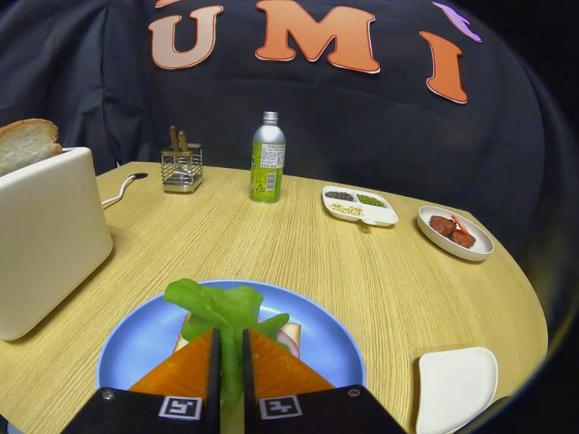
At which pixel can you see the green bottle, and how far away, in centimetres? Return JSON.

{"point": [267, 159], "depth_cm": 45.7}

Give a pixel on a round wooden table, and its distance along the optical axis in centimetres. Return JSON.

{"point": [271, 246], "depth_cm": 35.8}

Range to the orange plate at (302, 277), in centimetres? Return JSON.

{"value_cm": null}

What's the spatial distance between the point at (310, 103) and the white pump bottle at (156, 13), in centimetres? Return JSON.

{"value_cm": null}

Find the distance between the point at (148, 359) and the camera. Use centimetres. Return JSON.

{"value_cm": 13.5}

Give an estimate of the distance between the blue plate at (142, 340) and the point at (196, 74). Use centimetres. Return JSON.

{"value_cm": 85.8}

Give a pixel on any bread, and its distance along the optical axis in centimetres. Return JSON.

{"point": [290, 332], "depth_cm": 19.1}

